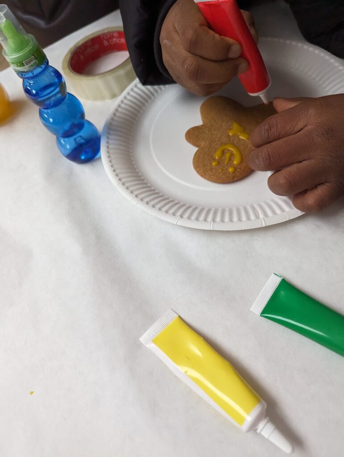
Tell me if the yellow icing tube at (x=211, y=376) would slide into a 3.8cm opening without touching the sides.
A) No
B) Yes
B
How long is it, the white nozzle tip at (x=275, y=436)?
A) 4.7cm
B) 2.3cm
B
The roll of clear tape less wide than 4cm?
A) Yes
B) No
B
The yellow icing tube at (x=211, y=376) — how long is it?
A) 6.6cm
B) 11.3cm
B
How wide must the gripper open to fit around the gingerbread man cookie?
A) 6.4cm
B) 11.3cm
A
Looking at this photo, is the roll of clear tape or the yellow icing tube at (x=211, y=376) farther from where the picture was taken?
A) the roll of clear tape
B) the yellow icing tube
A
